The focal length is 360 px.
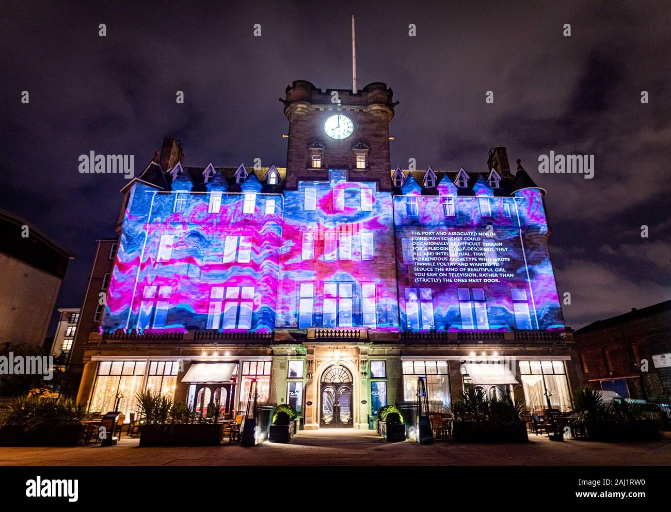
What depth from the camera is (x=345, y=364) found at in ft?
82.4

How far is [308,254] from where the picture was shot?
93.1 feet

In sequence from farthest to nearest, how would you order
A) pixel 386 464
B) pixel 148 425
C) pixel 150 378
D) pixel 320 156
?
pixel 320 156
pixel 150 378
pixel 148 425
pixel 386 464

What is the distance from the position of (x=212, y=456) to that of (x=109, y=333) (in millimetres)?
18500

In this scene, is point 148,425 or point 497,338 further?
point 497,338

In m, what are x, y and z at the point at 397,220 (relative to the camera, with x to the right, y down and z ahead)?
(5.24, -3.00, 30.33)

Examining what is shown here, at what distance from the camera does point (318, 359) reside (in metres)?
24.9

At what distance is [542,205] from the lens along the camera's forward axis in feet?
101

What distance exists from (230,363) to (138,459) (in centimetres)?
1422

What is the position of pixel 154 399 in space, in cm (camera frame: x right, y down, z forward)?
(-797, 631, 1573)

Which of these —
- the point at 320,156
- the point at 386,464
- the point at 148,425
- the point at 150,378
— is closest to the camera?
the point at 386,464

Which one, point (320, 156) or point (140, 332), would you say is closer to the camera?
point (140, 332)

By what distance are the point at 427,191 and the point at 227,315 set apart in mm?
20129

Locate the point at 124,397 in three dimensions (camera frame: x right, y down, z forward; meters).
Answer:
(-14.35, 9.65, 24.31)

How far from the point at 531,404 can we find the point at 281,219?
75.9 ft

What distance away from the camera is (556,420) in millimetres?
17266

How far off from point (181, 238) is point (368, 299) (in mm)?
15875

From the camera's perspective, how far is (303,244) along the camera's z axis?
28.7m

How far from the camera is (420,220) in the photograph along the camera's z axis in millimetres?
30359

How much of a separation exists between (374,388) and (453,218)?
1551cm

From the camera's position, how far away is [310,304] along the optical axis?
88.8 feet

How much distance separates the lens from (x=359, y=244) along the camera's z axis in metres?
28.7

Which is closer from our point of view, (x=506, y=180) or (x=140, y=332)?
(x=140, y=332)
